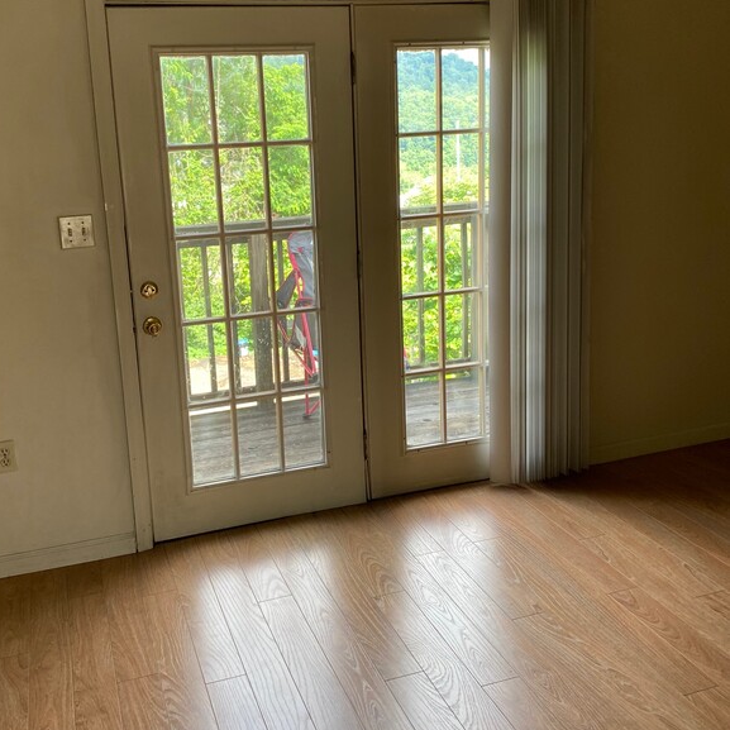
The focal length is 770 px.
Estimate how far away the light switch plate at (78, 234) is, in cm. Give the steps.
Edges: (58, 232), (94, 232)
True size ≈ 12.3 cm
Apparent size = 94 - 58 = 36 px
Depth = focal length * true size / apparent size = 770 * 12.3 / 36 = 263.1 cm
